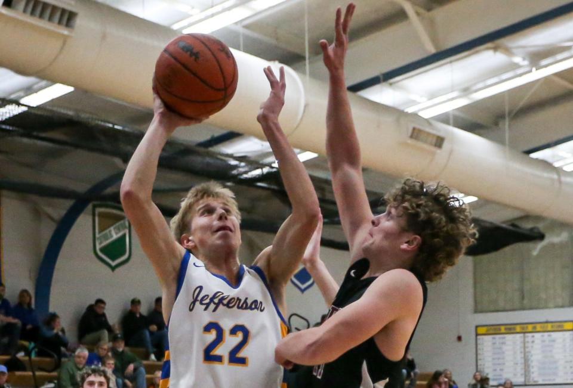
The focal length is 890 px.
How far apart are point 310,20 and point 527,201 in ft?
15.0

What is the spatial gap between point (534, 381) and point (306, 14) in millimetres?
12618

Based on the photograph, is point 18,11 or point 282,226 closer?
point 282,226

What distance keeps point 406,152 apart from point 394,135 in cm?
32

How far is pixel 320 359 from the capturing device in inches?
109

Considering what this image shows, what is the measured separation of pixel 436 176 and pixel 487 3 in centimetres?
234

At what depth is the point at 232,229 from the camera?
3.44 metres

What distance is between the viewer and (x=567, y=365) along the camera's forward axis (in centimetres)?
1989

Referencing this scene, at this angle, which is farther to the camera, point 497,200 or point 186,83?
point 497,200

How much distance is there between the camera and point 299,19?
11688 mm

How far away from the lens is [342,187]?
140 inches

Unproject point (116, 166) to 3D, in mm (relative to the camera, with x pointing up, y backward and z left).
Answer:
(355, -11539, 2203)

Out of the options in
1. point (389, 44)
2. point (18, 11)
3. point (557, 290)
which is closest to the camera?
point (18, 11)

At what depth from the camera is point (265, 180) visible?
11945 millimetres

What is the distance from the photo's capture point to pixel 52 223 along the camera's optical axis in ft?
51.4

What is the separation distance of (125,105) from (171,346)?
10.7 meters

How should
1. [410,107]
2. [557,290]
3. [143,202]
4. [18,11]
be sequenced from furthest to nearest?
[557,290]
[410,107]
[18,11]
[143,202]

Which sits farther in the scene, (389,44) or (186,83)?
(389,44)

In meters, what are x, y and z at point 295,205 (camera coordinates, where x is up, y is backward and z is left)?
(-0.04, -3.29, -0.03)

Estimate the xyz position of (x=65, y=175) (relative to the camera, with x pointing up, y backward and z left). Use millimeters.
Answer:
(253, -12227, 3021)

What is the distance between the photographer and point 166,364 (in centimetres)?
325

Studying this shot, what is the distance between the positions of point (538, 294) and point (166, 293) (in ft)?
60.1

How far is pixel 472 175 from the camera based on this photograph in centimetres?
1240
